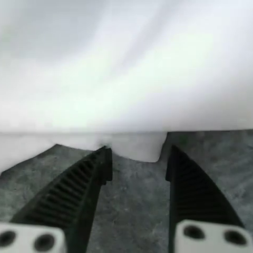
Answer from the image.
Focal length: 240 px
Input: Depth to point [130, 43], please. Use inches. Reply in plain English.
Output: Measured from the camera, point [130, 43] is 4.2 in away.
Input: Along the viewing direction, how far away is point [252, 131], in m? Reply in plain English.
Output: Looking through the camera, point [252, 131] is about 0.121 m away.
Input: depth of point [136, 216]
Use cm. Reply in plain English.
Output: Along the camera's viewing axis, point [136, 216] is 15.4 cm out.
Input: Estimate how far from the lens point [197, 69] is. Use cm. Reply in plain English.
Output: From the viewpoint of this photo, point [197, 69] is 11.1 cm away.
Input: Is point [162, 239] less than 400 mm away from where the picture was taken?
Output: Yep.
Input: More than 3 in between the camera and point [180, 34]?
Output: Yep.
